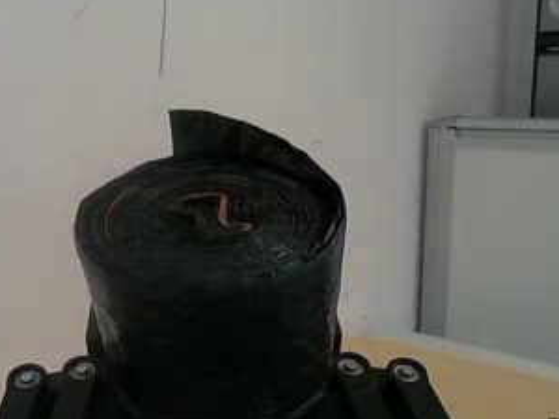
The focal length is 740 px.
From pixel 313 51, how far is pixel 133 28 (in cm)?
20.3

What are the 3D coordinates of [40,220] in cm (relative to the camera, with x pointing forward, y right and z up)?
(43.7, -14.7, -0.7)

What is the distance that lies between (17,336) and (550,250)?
0.58 m

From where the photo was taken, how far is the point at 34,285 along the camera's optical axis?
0.44m

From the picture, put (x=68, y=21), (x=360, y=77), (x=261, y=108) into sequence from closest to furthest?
(x=68, y=21)
(x=261, y=108)
(x=360, y=77)

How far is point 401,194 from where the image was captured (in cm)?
83.3

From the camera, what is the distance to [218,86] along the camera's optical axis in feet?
1.78

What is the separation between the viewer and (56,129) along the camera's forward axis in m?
0.43

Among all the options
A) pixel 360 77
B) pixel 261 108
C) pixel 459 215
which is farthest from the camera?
pixel 459 215

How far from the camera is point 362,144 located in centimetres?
73.2

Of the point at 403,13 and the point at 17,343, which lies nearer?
the point at 17,343

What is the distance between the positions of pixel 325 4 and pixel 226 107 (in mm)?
136

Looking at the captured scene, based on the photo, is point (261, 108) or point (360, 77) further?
point (360, 77)

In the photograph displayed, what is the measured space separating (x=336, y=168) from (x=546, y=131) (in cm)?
22.1

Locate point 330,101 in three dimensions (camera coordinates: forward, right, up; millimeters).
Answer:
(665, 43, 95)

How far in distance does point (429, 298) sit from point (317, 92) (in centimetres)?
36.9

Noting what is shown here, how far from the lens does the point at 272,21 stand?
1.881ft

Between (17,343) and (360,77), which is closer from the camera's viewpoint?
(17,343)

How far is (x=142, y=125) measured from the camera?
490 millimetres

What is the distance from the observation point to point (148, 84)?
486mm

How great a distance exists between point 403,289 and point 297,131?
34.3 cm

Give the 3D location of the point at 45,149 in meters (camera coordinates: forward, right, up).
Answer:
(0.428, -0.140, 0.036)

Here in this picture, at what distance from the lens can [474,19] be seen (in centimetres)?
88.8
